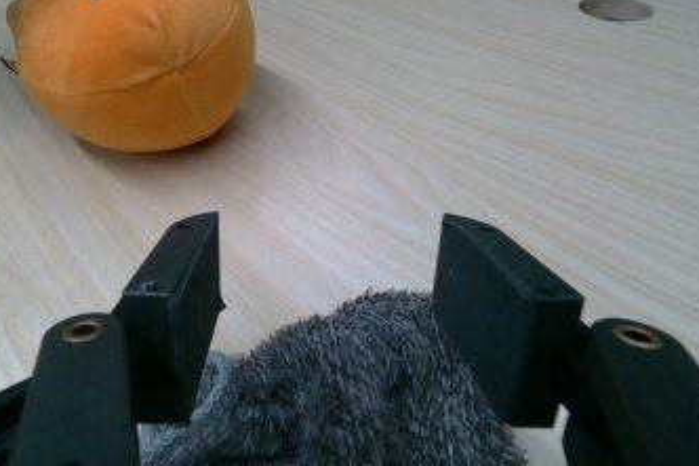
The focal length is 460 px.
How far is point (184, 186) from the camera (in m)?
0.245
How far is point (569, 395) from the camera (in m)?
0.069
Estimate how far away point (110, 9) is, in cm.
19.8
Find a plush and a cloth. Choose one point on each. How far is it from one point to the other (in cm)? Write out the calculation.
Plush: at (131, 55), depth ≈ 20.1 cm
Cloth: at (365, 380), depth ≈ 12.4 cm
Difference in the image plane ≈ 14.5 cm
Depth difference = 20.1 − 12.4 = 7.7 cm
Straight-line distance = √(difference in the image plane² + depth difference²) = √(14.5² + 7.7²) = 16.4 cm
